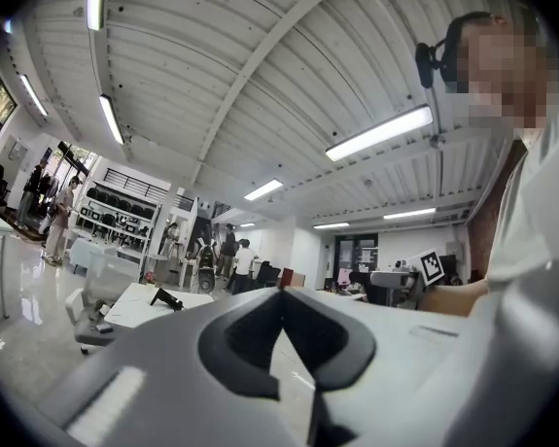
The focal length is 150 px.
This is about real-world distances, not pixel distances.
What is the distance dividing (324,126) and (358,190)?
1.824 metres

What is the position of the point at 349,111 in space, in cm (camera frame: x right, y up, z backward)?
(82.6, 130.0, -135.4)

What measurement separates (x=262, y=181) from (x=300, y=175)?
0.927m

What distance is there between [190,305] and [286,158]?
2.431 meters

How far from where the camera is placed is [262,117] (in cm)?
164.5

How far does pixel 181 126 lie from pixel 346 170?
2.890 metres

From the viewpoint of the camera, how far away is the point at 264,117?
1.640 m

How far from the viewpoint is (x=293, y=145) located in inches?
81.92

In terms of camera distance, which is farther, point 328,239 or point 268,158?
point 328,239

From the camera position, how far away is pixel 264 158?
8.179 feet

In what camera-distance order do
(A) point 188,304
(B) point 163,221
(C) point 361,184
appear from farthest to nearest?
(B) point 163,221 > (C) point 361,184 > (A) point 188,304

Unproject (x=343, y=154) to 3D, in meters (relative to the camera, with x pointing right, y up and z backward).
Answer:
(0.785, 0.828, -1.600)

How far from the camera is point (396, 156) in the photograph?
1668 mm

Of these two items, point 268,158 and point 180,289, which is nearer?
point 268,158

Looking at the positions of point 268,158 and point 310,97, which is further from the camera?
point 268,158

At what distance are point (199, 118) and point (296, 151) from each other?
1585 mm

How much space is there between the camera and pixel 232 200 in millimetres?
4476

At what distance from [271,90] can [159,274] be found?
461.0cm

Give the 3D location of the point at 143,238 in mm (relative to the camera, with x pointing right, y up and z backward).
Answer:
(-3024, -368, -2547)

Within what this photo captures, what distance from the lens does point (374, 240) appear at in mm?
4635

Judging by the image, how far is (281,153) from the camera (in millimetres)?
2293

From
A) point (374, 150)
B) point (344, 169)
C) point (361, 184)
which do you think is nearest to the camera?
point (374, 150)

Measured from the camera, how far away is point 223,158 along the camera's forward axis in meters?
2.631
